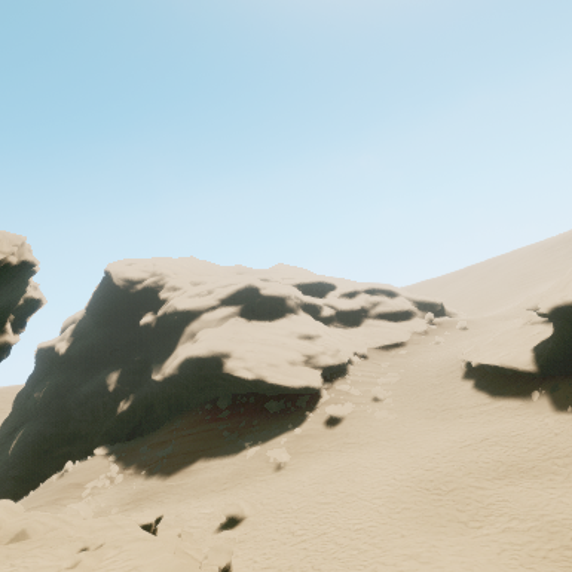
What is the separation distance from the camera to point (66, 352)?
5827 cm

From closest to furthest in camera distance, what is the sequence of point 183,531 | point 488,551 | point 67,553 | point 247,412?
point 67,553 → point 183,531 → point 488,551 → point 247,412

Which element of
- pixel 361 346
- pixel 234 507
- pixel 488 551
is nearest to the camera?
pixel 488 551

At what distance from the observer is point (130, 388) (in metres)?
48.6

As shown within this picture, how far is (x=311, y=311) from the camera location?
2049 inches

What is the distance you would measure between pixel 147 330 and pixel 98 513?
2119 centimetres

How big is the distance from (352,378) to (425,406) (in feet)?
28.0

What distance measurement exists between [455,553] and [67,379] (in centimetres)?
4621

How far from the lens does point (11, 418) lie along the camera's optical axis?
58530mm

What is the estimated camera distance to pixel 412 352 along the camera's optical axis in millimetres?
48118

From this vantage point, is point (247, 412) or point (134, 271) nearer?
point (247, 412)

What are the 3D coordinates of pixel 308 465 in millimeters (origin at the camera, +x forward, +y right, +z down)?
(31536, 1417, 10793)

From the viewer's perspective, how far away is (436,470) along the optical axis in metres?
25.6

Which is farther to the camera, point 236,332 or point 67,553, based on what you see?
point 236,332

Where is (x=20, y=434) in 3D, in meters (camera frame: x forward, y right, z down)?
(52.11, -27.19, 14.71)

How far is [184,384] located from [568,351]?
3036 cm

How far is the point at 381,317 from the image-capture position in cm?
5502

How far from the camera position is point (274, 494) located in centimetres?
2895

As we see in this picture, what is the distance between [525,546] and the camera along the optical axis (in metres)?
18.8

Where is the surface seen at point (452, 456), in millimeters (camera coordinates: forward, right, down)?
(26644, 8777, 8720)

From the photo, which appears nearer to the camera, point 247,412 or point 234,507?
point 234,507

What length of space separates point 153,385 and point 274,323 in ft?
41.2

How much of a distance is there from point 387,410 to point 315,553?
16183mm
